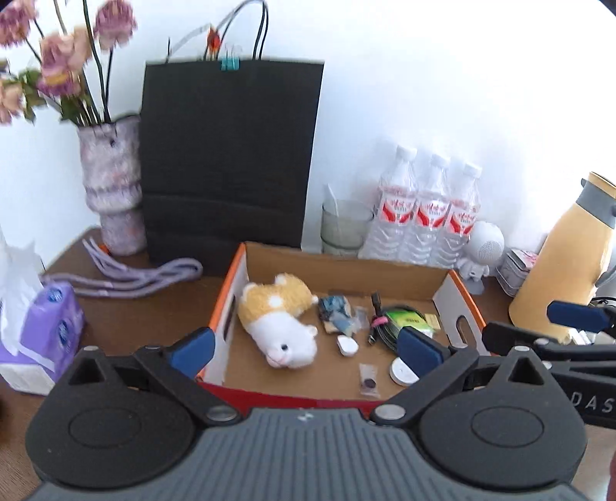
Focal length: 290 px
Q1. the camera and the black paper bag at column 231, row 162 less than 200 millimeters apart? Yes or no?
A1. no

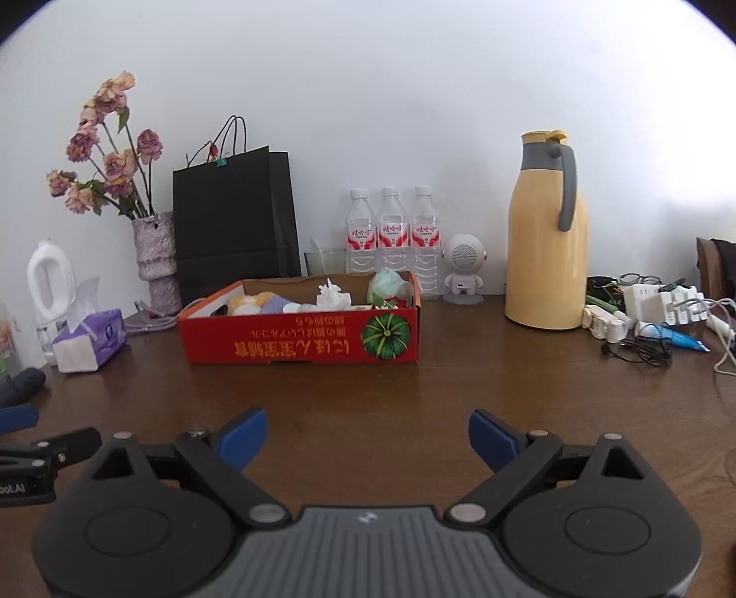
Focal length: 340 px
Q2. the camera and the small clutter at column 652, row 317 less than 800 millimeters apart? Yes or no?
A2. yes

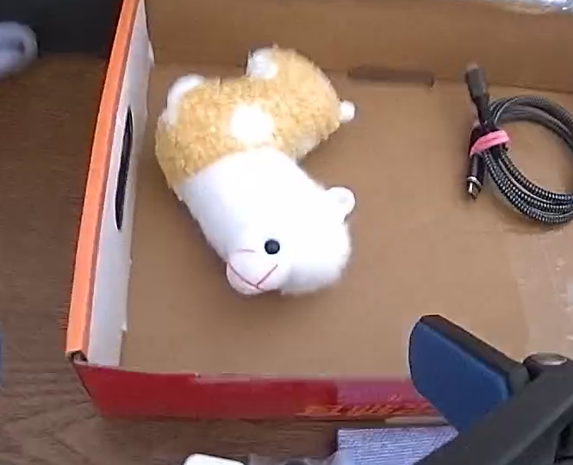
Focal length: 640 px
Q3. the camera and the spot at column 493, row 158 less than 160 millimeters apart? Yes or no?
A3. no

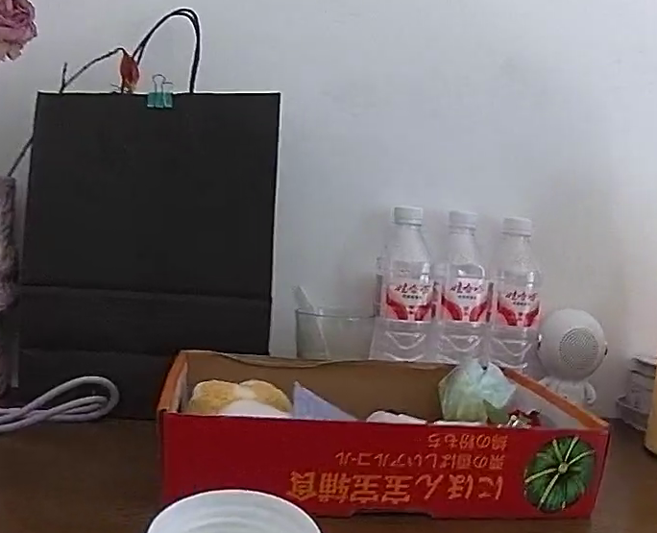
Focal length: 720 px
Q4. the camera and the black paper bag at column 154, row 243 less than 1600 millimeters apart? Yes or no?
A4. yes

